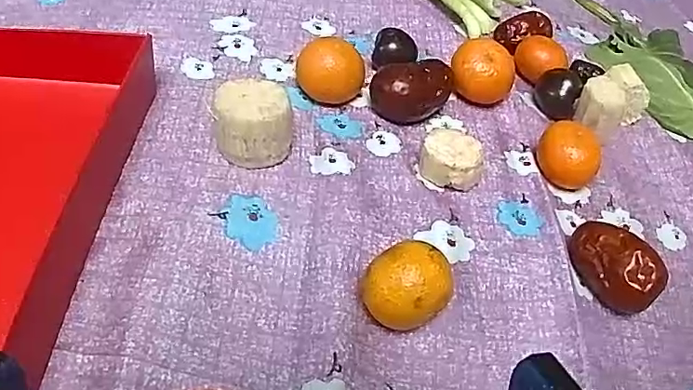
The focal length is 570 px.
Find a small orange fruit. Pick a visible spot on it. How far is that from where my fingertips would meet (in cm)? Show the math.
Where the fingertips would meet: at (268, 337), depth ≈ 13.1 cm
Small orange fruit: at (329, 67), depth ≈ 27.8 cm
Forward = object depth - fingertip depth = 27.8 - 13.1 = 14.7 cm
Right of the fingertips ≈ 3.0 cm
Down from the fingertips ≈ -9.5 cm
Straight-line distance = √(forward² + right² + down²) = √(14.7² + 3.0² + (-9.5)²) = 17.8 cm
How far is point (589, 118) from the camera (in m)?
0.28
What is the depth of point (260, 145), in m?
0.25
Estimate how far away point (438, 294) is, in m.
0.19
